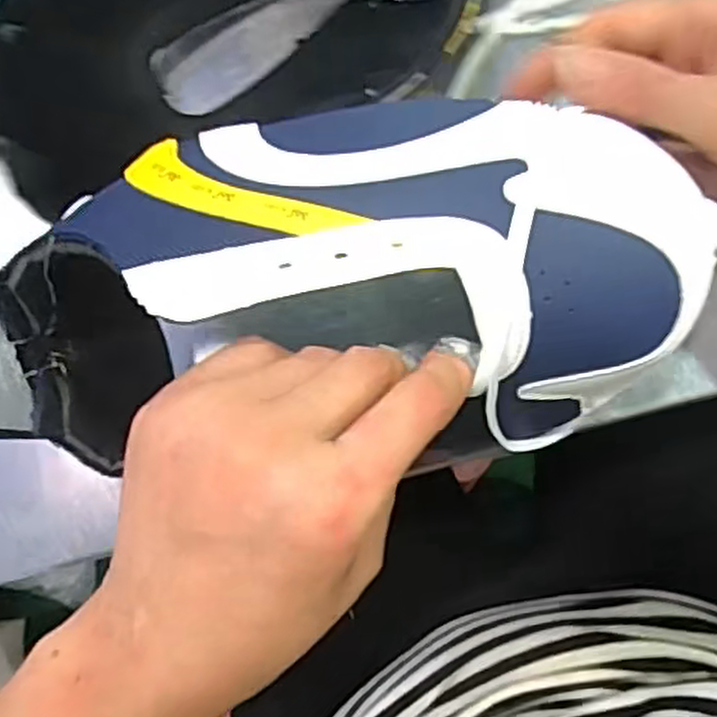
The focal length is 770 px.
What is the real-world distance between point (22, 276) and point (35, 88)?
13.7cm

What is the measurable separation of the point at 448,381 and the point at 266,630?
8.6 centimetres

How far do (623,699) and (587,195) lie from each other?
18.8 cm

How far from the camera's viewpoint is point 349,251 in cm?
24.3

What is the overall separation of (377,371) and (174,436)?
0.061m

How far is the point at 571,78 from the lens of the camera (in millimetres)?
252

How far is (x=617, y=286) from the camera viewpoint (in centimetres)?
24.3

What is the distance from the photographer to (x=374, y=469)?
205 millimetres

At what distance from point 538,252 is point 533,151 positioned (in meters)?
0.035

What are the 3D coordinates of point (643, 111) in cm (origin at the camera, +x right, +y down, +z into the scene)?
(9.4, -8.1, 24.9)

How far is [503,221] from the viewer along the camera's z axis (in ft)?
0.799

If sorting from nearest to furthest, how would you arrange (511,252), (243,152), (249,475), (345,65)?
1. (249,475)
2. (511,252)
3. (243,152)
4. (345,65)

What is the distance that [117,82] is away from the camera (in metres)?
0.374

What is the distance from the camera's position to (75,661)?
22.2 cm

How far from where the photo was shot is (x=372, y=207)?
0.246 m

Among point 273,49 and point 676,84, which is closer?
point 676,84

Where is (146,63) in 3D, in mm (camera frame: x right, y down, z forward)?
(-98, -138, 376)

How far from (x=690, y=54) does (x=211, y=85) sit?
0.726ft

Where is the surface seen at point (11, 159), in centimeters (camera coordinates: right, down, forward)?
(-15.2, -8.7, 35.9)

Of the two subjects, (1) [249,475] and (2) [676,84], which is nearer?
(1) [249,475]

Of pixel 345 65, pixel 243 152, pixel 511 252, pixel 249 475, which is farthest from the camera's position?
pixel 345 65

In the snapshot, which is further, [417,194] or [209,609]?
[417,194]

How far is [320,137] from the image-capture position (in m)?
0.270
